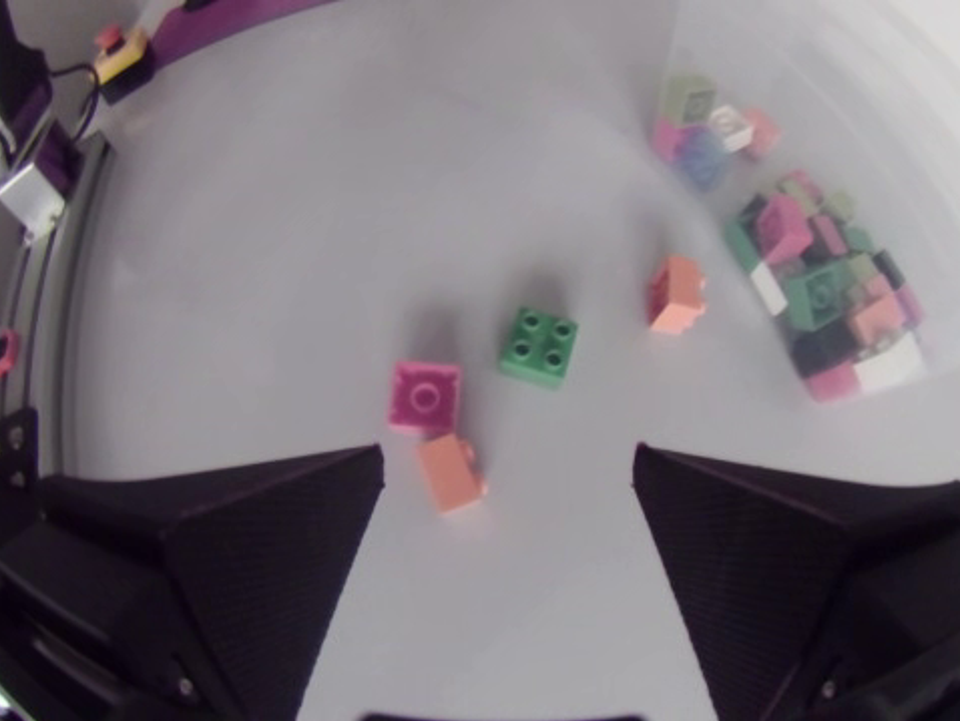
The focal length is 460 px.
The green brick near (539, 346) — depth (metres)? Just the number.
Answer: 0.225
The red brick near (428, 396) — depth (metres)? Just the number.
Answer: 0.213
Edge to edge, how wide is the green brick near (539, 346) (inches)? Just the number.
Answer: 1.3
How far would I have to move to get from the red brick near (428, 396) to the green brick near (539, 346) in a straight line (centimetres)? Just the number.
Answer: 5.9
